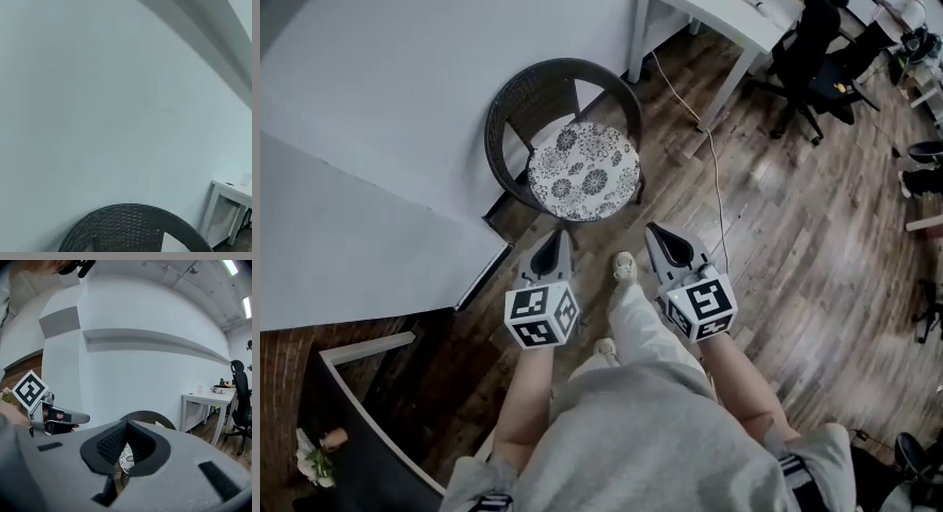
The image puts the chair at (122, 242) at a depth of 0.623 metres.
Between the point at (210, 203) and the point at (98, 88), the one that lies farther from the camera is the point at (210, 203).
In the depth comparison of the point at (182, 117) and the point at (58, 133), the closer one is the point at (58, 133).
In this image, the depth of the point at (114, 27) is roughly 0.584 metres.
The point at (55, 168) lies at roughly 0.562 metres from the camera.
